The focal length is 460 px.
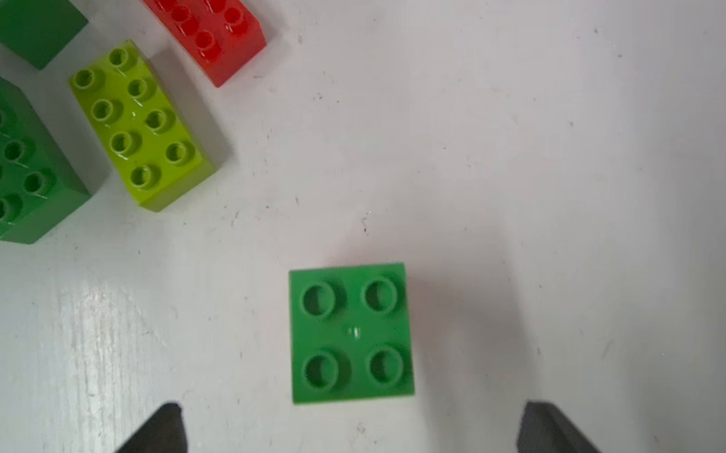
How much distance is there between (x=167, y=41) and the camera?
21.4 centimetres

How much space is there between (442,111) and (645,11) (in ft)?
0.384

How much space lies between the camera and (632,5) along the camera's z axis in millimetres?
226

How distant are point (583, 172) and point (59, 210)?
23.5 cm

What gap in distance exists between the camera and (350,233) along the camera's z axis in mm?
207

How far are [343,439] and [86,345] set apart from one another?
0.374 feet

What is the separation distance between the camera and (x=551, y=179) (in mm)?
213

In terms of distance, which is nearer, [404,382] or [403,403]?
[404,382]

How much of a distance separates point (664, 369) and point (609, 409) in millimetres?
29

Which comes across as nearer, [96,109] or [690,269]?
[96,109]

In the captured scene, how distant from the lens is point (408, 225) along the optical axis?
0.682ft

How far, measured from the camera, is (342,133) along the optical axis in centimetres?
21.1

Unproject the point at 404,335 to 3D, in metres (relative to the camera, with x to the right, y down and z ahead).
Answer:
(0.011, 0.026, 0.126)

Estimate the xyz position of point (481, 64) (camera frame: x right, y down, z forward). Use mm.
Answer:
(58, -74, 218)

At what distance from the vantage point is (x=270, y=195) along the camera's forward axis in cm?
20.7

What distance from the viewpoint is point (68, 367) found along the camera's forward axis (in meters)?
0.195

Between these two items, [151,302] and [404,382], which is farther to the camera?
[151,302]

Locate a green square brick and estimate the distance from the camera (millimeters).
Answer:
[352,334], 124 millimeters
